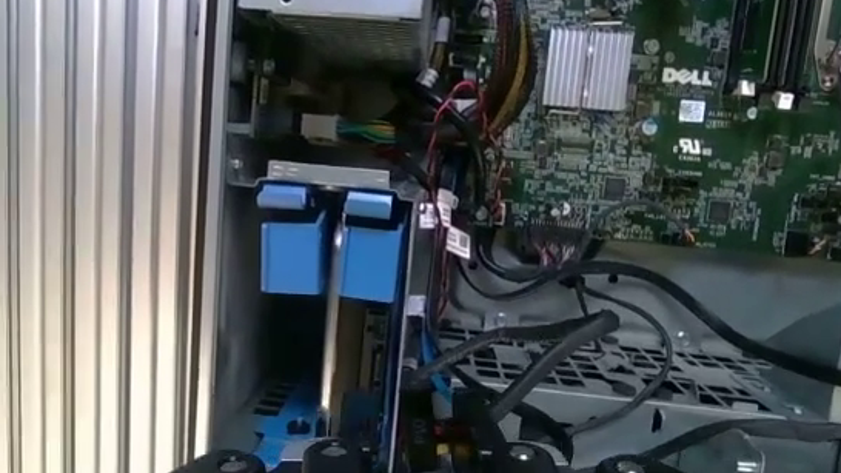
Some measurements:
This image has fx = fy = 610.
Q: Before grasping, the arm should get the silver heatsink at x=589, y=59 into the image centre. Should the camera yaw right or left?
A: Right.
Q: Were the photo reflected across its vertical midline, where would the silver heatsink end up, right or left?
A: Left.
